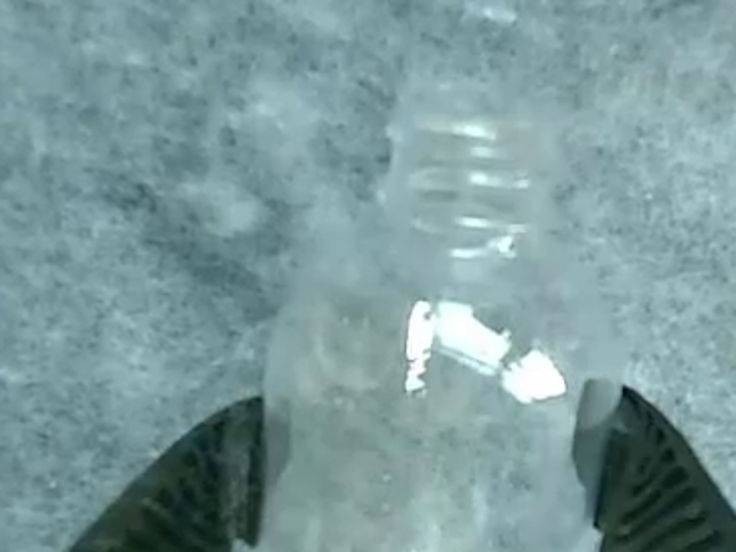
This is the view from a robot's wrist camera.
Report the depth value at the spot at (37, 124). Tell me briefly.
13.3 cm.
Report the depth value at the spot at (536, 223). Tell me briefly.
12.9 cm.
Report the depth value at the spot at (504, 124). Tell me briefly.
13.1 cm.
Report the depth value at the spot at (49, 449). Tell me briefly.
14.4 cm.
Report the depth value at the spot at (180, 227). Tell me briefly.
13.6 cm.
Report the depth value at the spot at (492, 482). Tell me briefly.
13.3 cm.
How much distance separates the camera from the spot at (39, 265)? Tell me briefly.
The depth is 13.8 cm.
